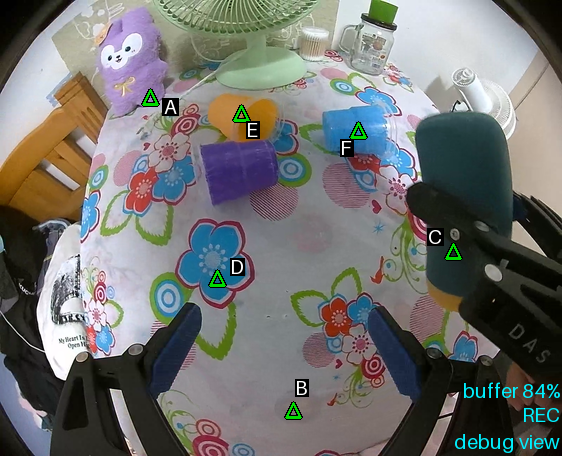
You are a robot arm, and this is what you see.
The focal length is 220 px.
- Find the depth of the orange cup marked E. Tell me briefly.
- Depth: 195 mm.
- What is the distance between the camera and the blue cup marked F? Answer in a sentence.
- It's 214 mm away.
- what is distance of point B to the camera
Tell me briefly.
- 181 mm, roughly.
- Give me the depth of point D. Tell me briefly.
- Somewhere near 219 mm.
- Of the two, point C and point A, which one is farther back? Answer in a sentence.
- I'd go with point A.
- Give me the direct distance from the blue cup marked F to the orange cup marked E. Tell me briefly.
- Roughly 133 mm.
